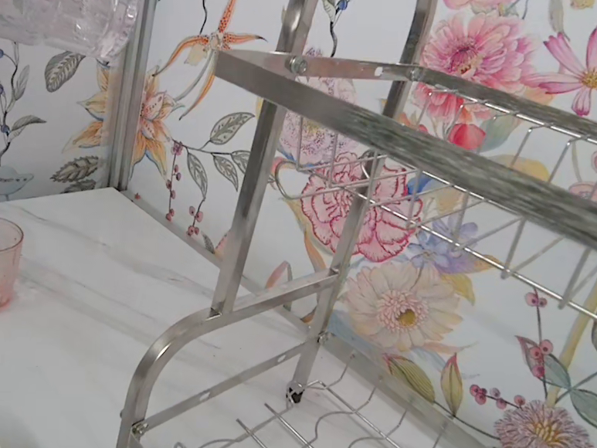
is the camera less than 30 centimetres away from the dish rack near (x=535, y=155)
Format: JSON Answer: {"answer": false}
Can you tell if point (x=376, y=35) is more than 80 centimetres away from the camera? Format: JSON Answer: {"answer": false}
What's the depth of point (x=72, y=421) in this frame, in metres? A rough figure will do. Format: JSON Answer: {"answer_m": 0.43}
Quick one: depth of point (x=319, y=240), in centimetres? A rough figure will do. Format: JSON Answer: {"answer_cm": 72}
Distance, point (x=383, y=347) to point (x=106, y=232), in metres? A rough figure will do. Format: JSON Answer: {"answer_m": 0.41}
